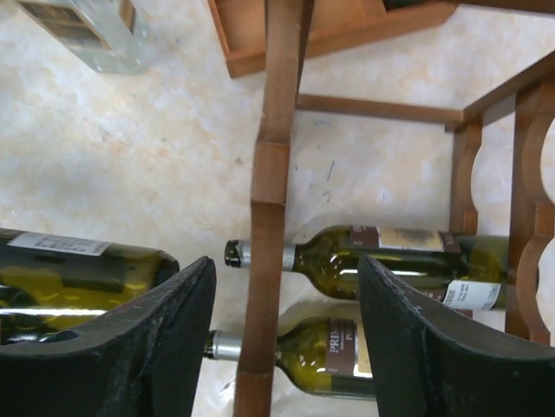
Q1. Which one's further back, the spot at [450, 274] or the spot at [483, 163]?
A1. The spot at [483, 163].

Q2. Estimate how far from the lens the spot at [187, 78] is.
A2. 426 mm.

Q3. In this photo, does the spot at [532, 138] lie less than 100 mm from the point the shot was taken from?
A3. No.

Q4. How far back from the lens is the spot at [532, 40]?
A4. 434 mm.

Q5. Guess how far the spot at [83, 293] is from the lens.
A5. 196 mm.

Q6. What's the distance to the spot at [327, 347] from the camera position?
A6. 340 mm.

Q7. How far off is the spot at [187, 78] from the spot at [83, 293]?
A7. 298 mm.

